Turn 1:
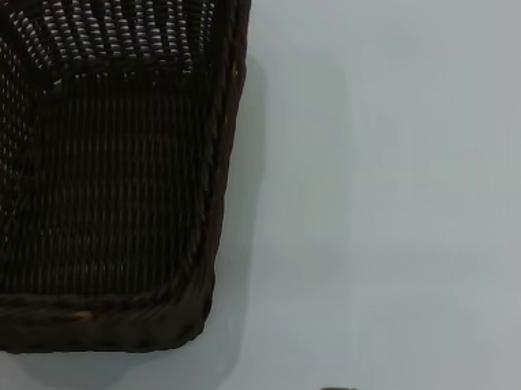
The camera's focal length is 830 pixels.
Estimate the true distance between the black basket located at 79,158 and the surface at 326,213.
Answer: around 18.2 centimeters
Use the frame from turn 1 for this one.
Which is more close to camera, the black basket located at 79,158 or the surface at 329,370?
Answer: the surface at 329,370
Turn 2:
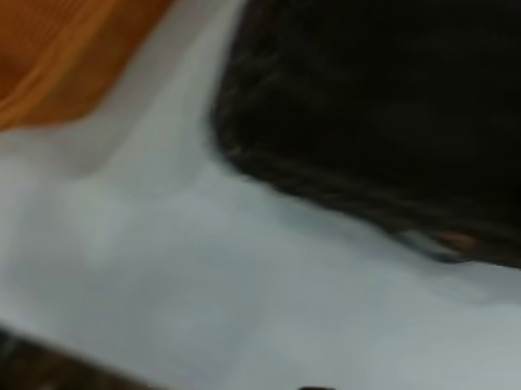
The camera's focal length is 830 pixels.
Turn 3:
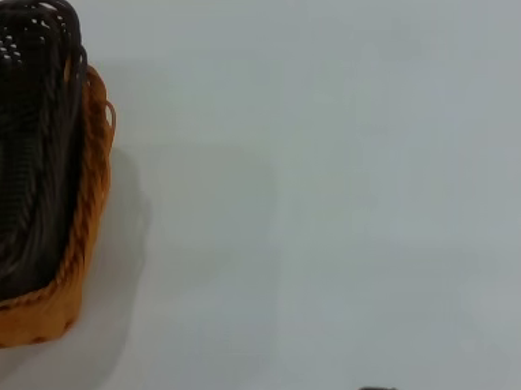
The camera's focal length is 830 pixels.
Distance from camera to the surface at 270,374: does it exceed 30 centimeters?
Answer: yes
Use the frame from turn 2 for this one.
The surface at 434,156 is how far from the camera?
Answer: around 46.7 centimeters
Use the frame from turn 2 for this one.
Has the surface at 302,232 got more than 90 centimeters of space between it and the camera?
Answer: no
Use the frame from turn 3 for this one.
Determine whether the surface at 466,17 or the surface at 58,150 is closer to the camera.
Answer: the surface at 58,150
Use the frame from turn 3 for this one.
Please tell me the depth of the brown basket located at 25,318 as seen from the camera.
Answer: around 46.1 centimeters
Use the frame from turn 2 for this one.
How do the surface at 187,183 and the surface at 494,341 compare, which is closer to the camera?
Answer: the surface at 494,341
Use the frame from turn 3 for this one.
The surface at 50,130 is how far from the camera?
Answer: around 48.1 centimeters
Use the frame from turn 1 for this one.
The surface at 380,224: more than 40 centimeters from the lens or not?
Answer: yes
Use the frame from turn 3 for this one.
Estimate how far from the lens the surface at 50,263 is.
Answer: around 46.0 centimeters
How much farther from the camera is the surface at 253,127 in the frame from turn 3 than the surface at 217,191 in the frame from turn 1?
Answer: 14.2 centimeters
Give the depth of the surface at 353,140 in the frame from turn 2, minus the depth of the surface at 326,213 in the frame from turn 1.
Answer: -8.2 centimeters
